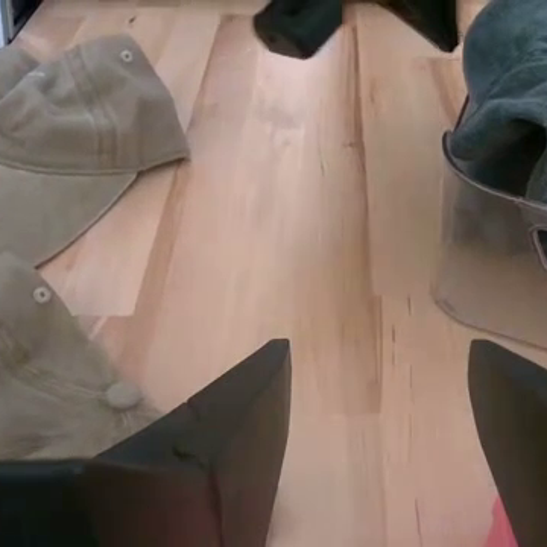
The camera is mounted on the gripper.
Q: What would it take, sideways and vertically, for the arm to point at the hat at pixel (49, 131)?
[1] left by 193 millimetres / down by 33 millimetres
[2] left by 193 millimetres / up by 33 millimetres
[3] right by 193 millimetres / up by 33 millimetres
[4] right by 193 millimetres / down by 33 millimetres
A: [2] left by 193 millimetres / up by 33 millimetres
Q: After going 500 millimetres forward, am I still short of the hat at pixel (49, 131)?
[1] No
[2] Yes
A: [1] No
